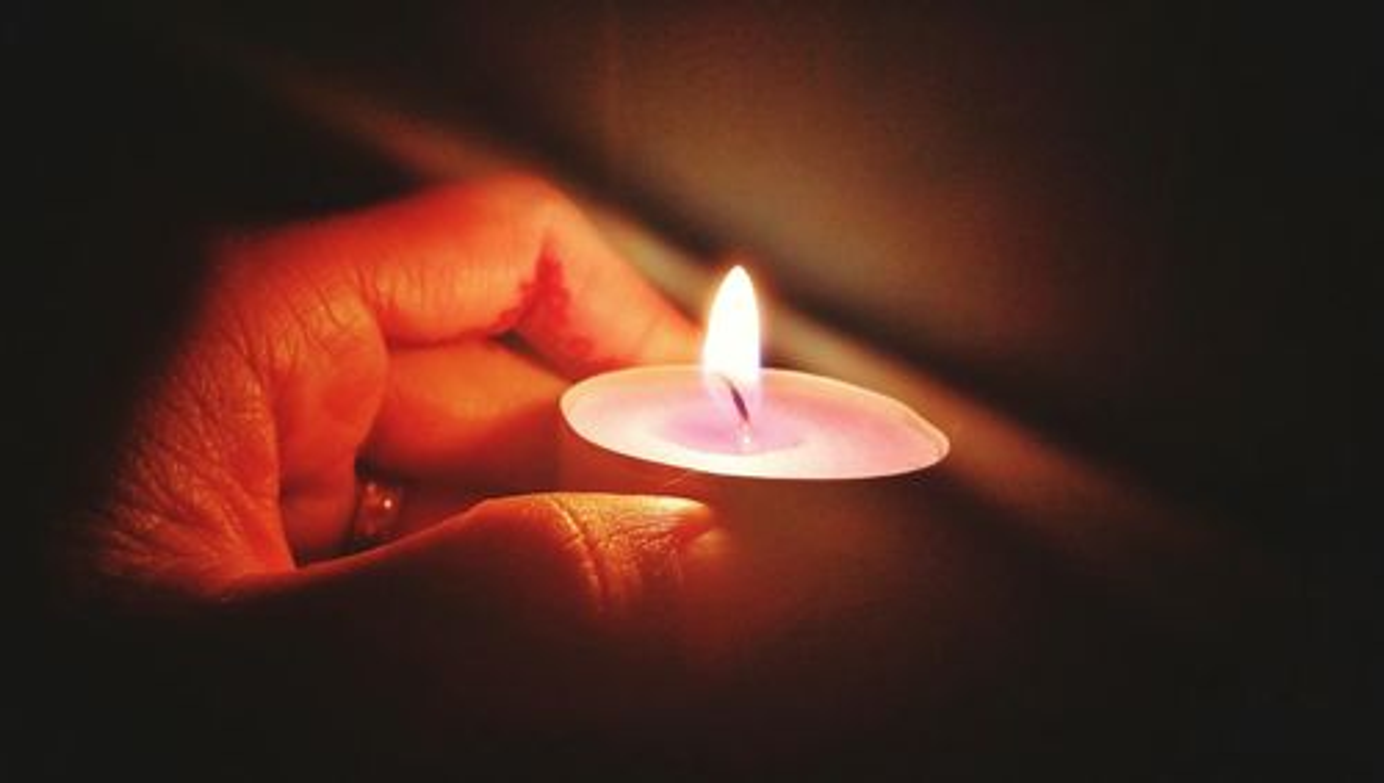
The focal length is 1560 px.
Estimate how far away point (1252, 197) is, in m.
0.174
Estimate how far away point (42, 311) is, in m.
0.145
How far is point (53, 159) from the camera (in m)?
0.170
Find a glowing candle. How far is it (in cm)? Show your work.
Location: (737, 419)
Edges: (563, 413), (945, 438)
Span in pixels = sqrt((945 - 563)**2 + (438 - 413)**2) = 383 px
True span ~ 3.8 cm
Distance = focal length * true span / span in pixels = 1560 * 3.8 / 383 = 15.5 cm
